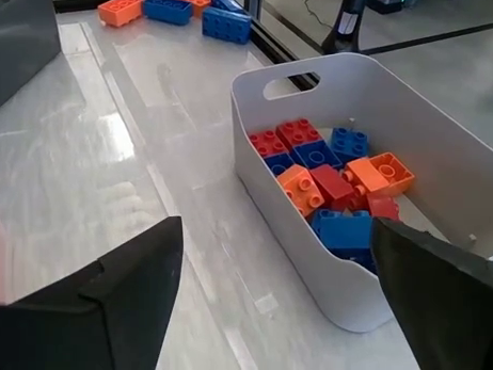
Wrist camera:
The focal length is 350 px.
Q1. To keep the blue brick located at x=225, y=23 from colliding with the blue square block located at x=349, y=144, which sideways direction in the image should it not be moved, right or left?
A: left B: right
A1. B

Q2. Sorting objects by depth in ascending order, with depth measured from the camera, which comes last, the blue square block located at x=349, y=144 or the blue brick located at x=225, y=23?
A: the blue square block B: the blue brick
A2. B

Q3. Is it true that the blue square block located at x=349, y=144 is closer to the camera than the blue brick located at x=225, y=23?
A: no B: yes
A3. B

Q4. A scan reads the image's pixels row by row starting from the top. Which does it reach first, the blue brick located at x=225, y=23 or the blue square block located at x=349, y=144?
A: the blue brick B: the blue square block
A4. A

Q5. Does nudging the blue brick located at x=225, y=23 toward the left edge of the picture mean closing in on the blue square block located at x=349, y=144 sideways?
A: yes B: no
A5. B

